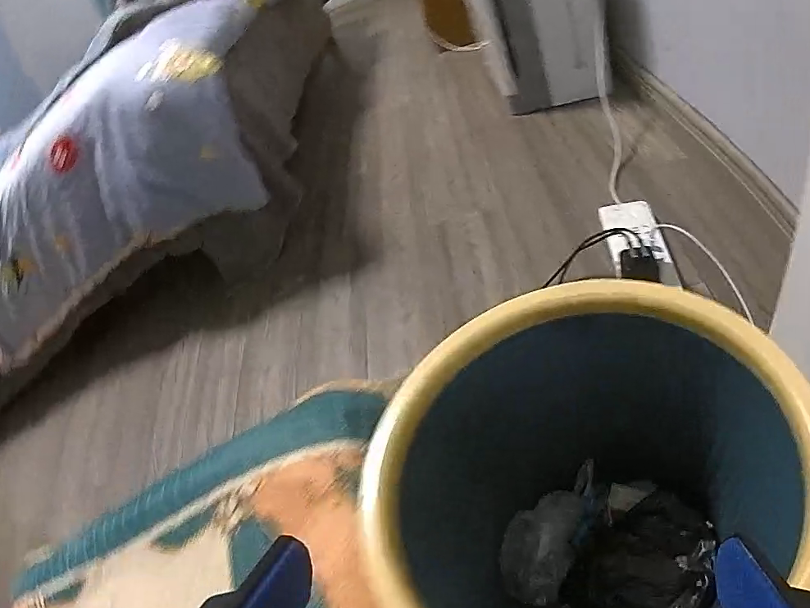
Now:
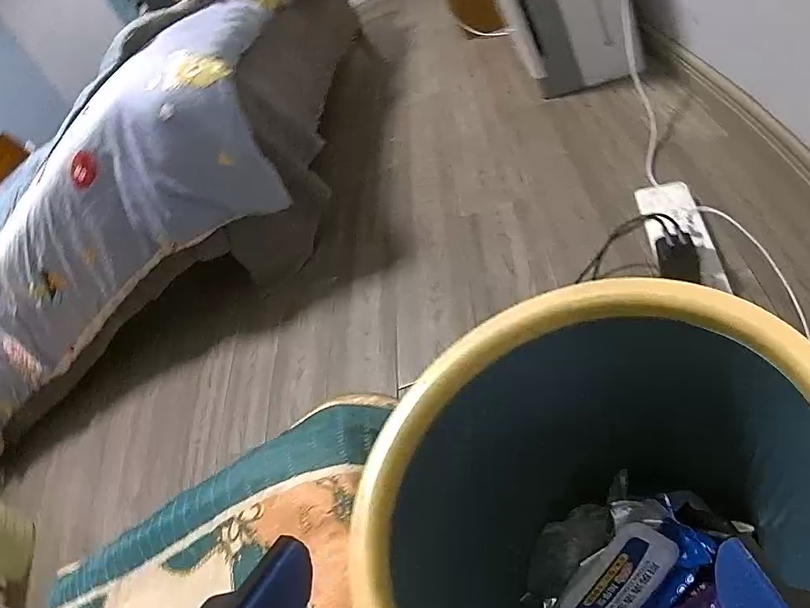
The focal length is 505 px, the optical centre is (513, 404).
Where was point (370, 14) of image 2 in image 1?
[341, 20]
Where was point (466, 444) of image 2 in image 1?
[460, 423]
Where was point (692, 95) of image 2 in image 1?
[655, 119]
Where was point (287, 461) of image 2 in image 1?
[285, 439]
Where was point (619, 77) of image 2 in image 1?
[587, 98]
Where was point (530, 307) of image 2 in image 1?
[521, 301]
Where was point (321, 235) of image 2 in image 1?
[290, 236]
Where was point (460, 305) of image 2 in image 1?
[428, 309]
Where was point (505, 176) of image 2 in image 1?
[473, 187]
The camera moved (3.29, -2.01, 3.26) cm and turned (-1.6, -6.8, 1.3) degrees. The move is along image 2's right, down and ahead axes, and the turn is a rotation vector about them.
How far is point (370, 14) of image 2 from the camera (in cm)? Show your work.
In image 1: (341, 20)
Lens distortion: too large to triangulate
Depth ≈ 212.7 cm
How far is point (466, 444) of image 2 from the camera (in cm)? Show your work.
In image 1: (460, 423)
Lens distortion: small
Corrected for the turn = (460, 423) rotated by (1.6, 6.8, -1.3) degrees = (520, 409)
Shift in x = 520 - 466 = 54 px
Pixels from centre = 520 - 513 = 7 px
Depth = (focal length × move right - pixels from centre × move ahead) / shift = (505 × 3.29 - 7 × 3.26) / 54 = (1661.45 - 22.82) / 54 = 1638.63 / 54 = 30.3 cm
